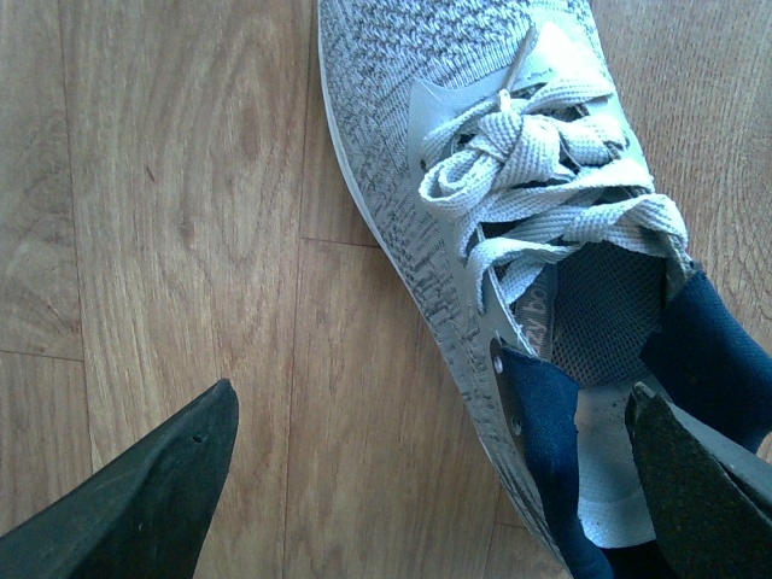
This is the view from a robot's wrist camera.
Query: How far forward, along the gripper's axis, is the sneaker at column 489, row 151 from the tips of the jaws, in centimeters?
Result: About 2.9 centimeters along the axis.
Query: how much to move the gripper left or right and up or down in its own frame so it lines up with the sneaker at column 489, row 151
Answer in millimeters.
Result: Move 14 millimeters right and 44 millimeters up.
